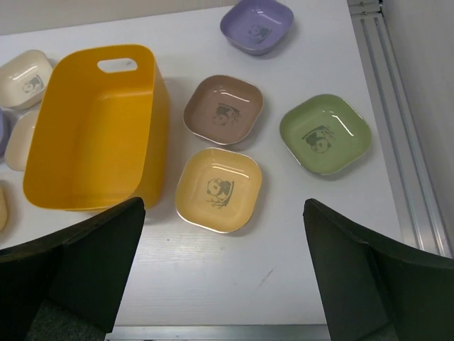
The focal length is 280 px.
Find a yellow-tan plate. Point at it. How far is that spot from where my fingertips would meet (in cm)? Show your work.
Where the fingertips would meet: at (222, 204), depth ≈ 14.9 cm
Yellow-tan plate: at (218, 188), depth ≈ 51.9 cm
Forward = object depth - fingertip depth = 51.9 - 14.9 = 37.0 cm
Right of the fingertips ≈ -2.2 cm
Down from the fingertips ≈ 1.8 cm
Total distance = sqrt(forward^2 + right^2 + down^2) = sqrt(37.0^2 + (-2.2)^2 + 1.8^2) = 37.1 cm
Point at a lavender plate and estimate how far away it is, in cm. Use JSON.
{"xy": [254, 25], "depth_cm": 64.3}
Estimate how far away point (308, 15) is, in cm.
64.2
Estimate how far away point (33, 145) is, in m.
0.466
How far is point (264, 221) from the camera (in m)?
0.491
